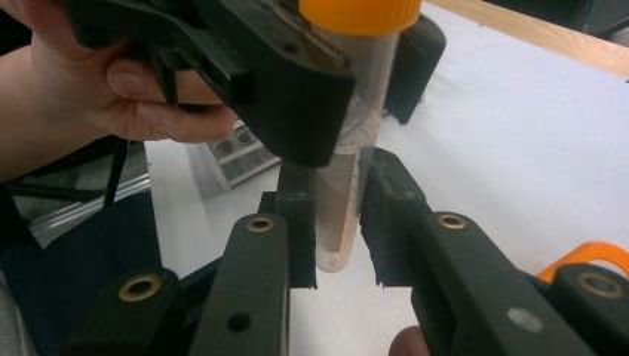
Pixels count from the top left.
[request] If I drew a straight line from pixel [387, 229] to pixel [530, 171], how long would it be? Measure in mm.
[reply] About 265 mm.
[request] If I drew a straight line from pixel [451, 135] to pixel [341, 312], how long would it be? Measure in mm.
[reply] About 207 mm.
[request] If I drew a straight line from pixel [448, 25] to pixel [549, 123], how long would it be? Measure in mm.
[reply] About 243 mm.
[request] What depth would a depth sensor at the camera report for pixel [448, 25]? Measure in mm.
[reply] About 481 mm.
